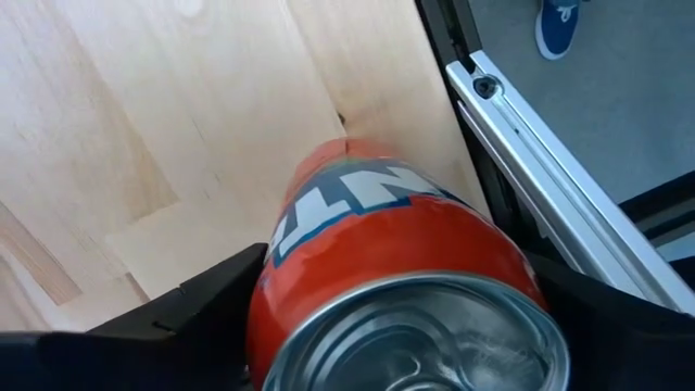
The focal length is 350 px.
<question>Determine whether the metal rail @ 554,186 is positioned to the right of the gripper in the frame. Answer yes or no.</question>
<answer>Yes</answer>
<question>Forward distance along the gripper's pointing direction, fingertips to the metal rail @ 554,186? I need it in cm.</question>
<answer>3.5</answer>
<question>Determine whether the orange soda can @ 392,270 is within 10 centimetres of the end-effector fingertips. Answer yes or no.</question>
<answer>Yes</answer>
